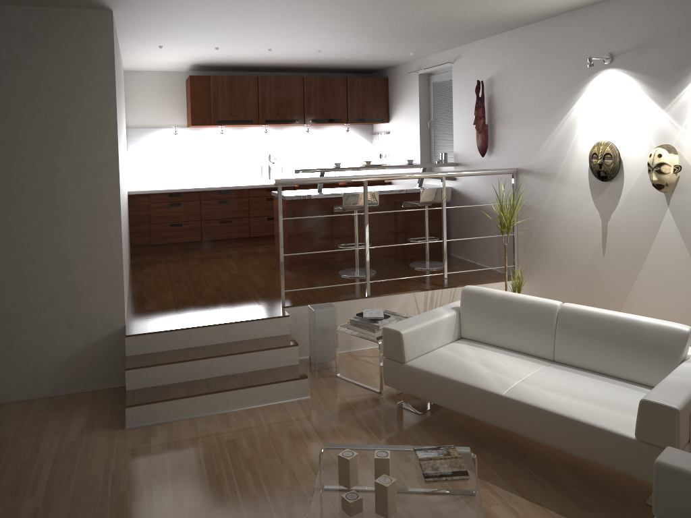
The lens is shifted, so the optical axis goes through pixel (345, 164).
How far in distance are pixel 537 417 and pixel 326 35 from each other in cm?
376

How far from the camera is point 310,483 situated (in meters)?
3.11

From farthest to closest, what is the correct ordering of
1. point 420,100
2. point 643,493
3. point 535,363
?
1. point 420,100
2. point 535,363
3. point 643,493

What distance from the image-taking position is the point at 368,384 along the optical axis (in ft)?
14.3

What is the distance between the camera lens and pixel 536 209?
532 centimetres

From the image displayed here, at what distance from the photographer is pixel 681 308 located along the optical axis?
12.9ft

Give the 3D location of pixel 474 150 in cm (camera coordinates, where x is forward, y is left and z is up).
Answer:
(626, -137, 15)

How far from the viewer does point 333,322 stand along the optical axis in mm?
4659

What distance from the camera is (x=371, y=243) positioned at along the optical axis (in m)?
6.48

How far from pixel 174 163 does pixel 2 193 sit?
3.85 m

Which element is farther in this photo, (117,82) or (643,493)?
(117,82)

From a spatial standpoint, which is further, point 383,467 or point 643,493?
point 643,493

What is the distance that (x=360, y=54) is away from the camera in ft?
22.5

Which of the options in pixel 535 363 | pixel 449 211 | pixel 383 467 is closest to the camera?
pixel 383 467

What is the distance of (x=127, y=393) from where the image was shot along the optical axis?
3.94 m

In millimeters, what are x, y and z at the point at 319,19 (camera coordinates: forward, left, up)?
(4872, 214, 1193)

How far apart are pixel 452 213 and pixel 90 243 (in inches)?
155

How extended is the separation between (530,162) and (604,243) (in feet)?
3.58

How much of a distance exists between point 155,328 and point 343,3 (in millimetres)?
2758

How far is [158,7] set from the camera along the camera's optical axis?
14.0 ft

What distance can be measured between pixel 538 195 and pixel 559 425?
2.59 m

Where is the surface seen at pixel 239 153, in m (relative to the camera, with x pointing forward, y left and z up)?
(8.28, 1.48, 0.16)

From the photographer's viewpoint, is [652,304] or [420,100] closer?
[652,304]
